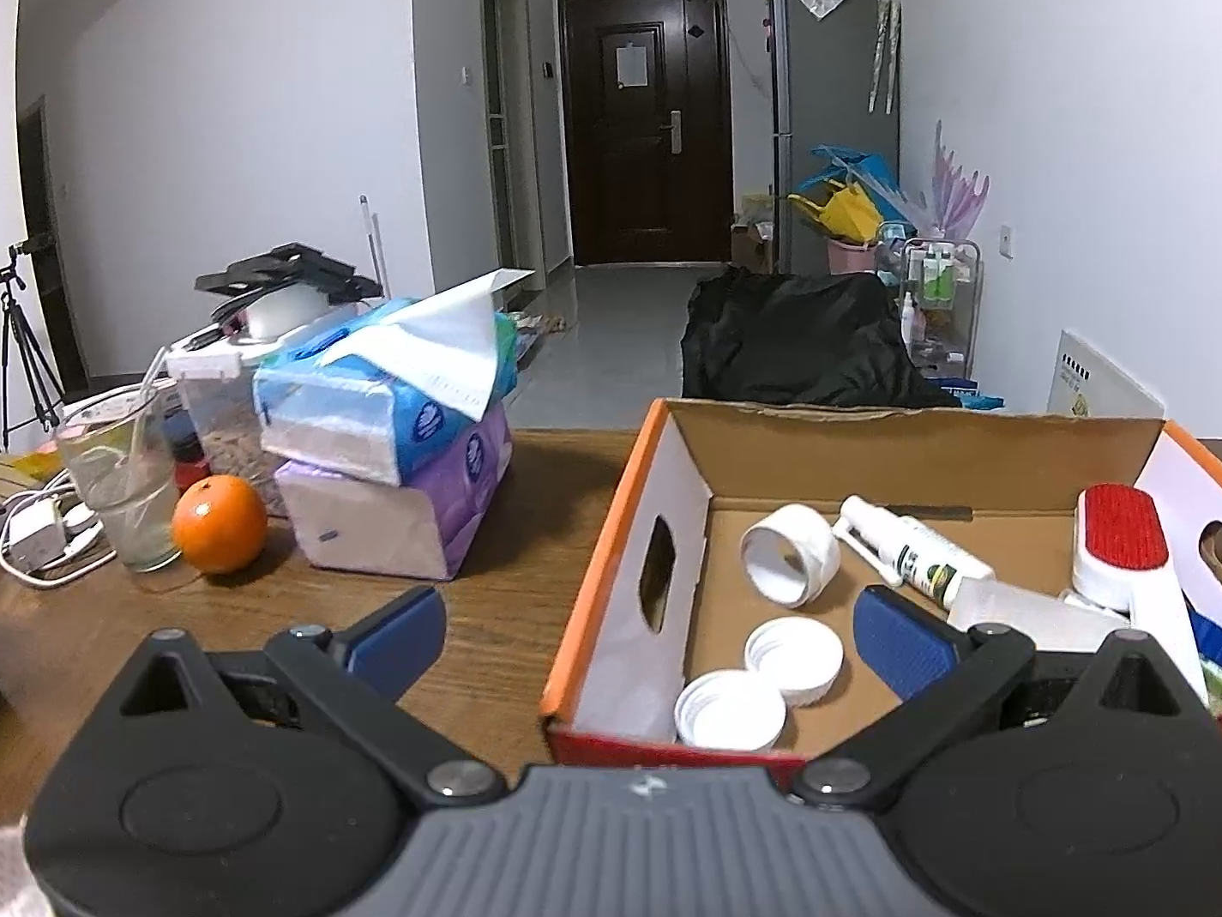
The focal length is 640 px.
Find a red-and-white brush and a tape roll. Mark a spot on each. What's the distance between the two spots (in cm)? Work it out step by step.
Red-and-white brush: at (1123, 571), depth ≈ 23.2 cm
Tape roll: at (809, 556), depth ≈ 27.8 cm
Difference across the image ≈ 14.7 cm
Depth difference = 27.8 - 23.2 = 4.6 cm
Total distance = √(difference across the image² + depth difference²) = √(14.7² + 4.6²) = 15.4 cm
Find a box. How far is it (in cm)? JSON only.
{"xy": [665, 610], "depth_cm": 26.5}
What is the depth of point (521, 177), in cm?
360.5
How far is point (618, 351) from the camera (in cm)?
289.4
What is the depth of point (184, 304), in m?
2.608
